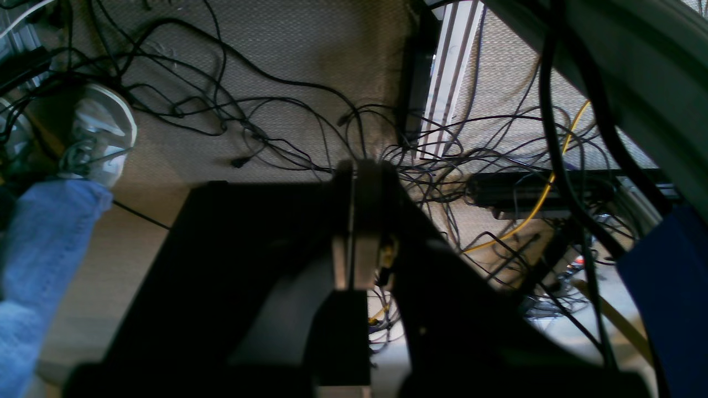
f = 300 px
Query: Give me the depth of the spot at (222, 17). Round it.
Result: Roughly 56 cm.
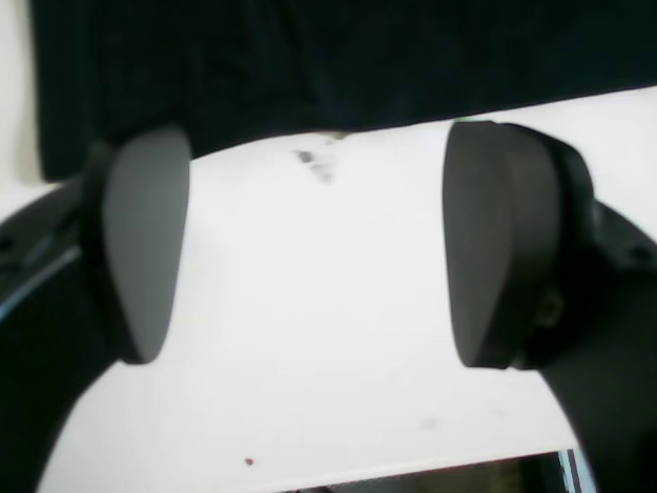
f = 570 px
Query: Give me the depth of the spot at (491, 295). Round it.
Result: Roughly 8 cm.
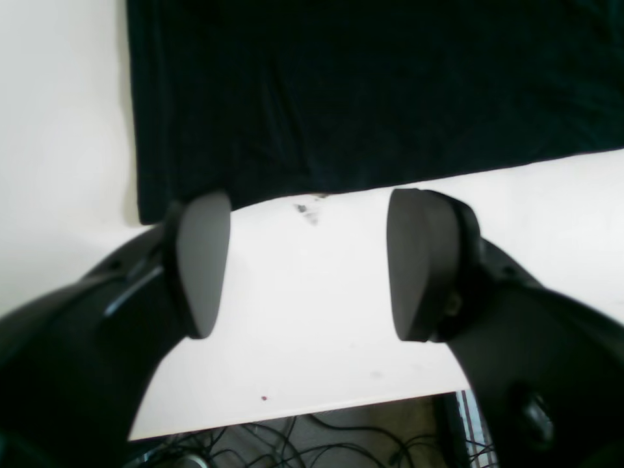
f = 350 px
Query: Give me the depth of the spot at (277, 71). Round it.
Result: Roughly 19 cm.
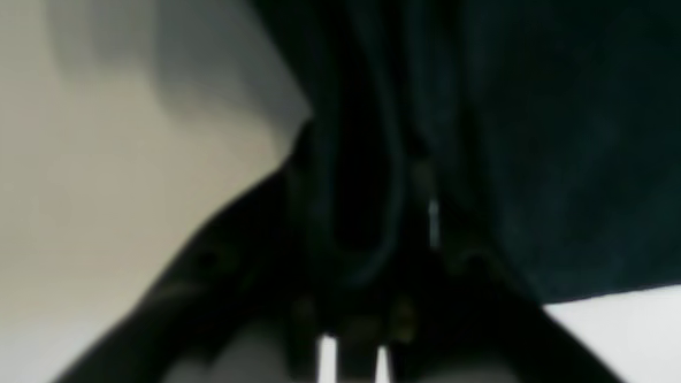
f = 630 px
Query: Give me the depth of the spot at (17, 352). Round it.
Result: Roughly 11 cm.
